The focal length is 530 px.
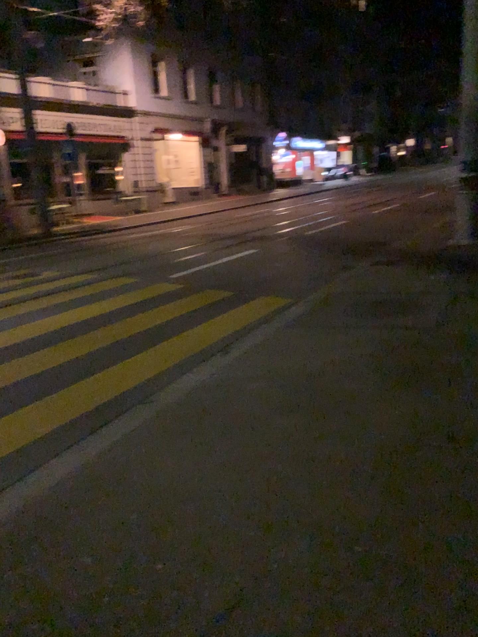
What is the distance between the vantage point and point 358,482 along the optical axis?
281 centimetres

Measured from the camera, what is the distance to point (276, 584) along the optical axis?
83.6 inches

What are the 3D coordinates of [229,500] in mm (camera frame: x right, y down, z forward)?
(-47, 990, 2779)

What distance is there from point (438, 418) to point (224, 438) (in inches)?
55.5

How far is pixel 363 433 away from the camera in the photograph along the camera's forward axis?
3350 mm

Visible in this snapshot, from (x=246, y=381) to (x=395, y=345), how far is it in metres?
1.48

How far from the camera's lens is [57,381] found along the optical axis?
189 inches

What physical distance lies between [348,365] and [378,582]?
2563 millimetres

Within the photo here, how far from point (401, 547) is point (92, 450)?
210 cm

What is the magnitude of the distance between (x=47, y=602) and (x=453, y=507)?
1.85 meters

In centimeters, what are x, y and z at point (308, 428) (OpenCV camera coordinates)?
(47, 77, 351)

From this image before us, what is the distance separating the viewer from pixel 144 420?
3.94m

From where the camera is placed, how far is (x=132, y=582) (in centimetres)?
223

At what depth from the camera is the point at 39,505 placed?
9.61ft

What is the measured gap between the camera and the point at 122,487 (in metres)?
3.02

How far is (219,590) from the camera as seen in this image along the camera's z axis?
2.12 meters

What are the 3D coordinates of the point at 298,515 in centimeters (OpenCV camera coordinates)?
(30, 99, 259)
